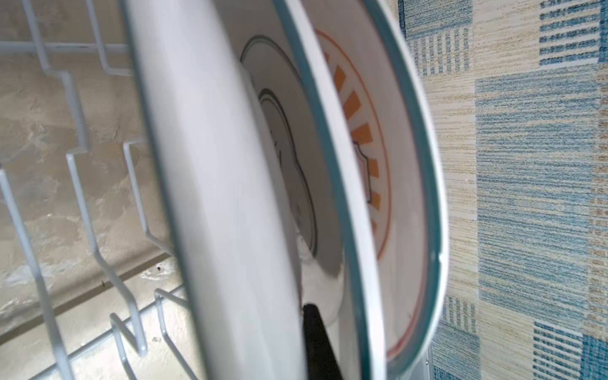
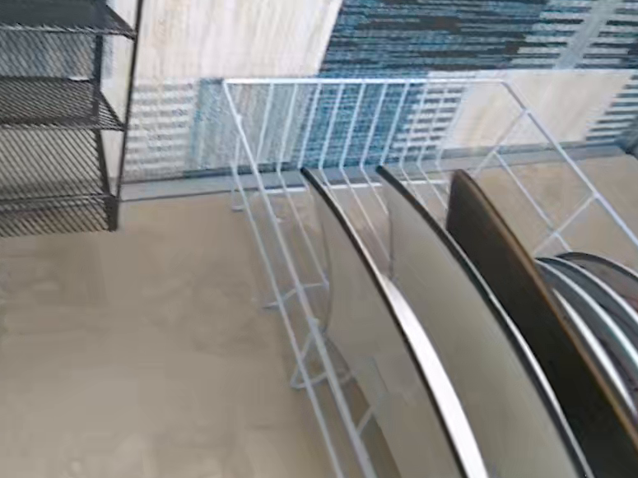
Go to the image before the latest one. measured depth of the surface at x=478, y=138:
502 millimeters
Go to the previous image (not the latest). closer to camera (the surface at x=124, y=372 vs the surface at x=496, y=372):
the surface at x=124, y=372
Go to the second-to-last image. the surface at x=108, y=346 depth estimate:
187 millimeters
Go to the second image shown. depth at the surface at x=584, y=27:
702 millimeters
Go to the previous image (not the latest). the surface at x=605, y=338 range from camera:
484 millimeters
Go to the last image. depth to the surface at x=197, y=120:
549 millimeters
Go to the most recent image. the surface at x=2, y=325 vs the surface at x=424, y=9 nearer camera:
the surface at x=2, y=325
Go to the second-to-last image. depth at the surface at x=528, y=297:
536 millimeters
